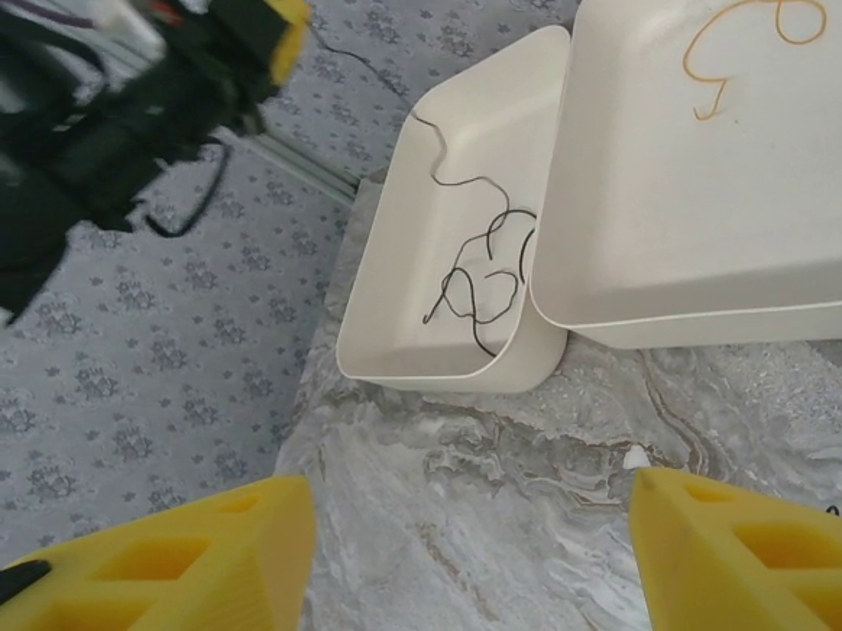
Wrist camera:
For the fingers to line up with the white tray at (767, 222), the hand should shift 21.2cm right.
